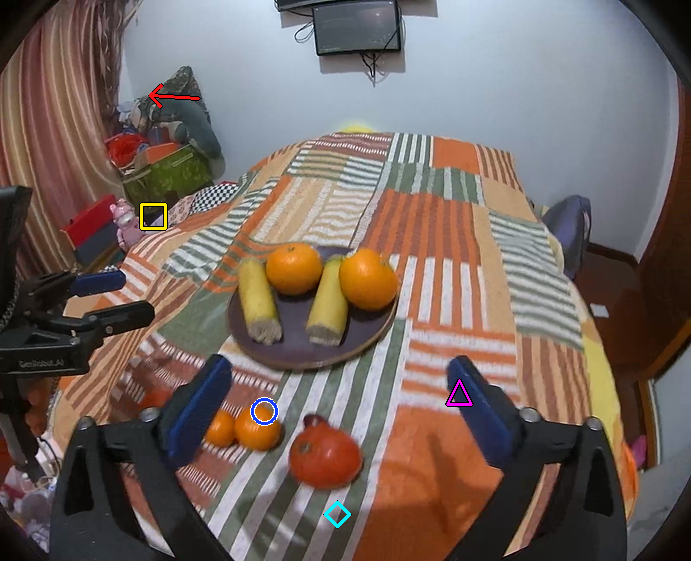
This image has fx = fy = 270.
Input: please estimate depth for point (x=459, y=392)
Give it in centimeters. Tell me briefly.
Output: The camera is 9.2 centimeters from point (x=459, y=392).
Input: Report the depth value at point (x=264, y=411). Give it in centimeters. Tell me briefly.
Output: Its depth is about 18.6 centimeters.
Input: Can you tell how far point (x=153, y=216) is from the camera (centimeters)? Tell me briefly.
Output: 131.2 centimeters from the camera.
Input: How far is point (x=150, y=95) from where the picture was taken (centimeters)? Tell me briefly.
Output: 101.6 centimeters, roughly.
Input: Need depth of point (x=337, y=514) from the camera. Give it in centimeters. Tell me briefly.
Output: Depth: 13.2 centimeters.
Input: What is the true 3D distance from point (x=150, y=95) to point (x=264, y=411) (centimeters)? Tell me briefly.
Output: Close to 188.1 centimeters.
